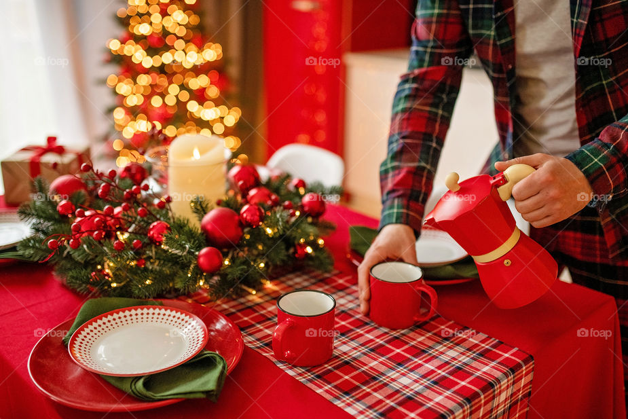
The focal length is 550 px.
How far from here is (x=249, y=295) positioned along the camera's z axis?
1.03 m

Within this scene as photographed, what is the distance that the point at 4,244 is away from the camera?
1.18m

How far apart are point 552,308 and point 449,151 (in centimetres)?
235

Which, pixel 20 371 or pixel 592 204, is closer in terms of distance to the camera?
pixel 20 371

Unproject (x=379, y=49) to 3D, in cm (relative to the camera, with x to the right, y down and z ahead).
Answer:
(43, -104, 360)

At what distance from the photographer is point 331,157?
2.02 m

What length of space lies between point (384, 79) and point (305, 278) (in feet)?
7.92

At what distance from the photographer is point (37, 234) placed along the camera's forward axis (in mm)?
1139

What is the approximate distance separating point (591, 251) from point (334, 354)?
715 mm

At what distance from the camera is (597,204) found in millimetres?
1099

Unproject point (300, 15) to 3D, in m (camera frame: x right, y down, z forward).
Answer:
(-0.09, -1.26, 3.58)

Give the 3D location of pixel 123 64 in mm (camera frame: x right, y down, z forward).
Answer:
(-1043, -797, 3011)

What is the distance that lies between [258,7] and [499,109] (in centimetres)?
266

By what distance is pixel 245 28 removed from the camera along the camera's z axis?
3.61m

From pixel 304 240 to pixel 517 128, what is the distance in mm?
600

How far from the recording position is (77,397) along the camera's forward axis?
71 cm

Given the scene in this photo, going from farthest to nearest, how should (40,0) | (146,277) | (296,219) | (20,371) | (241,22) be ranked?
(241,22) → (40,0) → (296,219) → (146,277) → (20,371)

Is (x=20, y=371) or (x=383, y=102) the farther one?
(x=383, y=102)

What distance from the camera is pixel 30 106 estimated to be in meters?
3.17

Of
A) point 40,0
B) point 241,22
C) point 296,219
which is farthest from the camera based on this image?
point 241,22

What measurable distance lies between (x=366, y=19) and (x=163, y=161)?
8.60ft

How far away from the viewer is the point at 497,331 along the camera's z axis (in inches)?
35.7

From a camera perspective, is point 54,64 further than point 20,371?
Yes
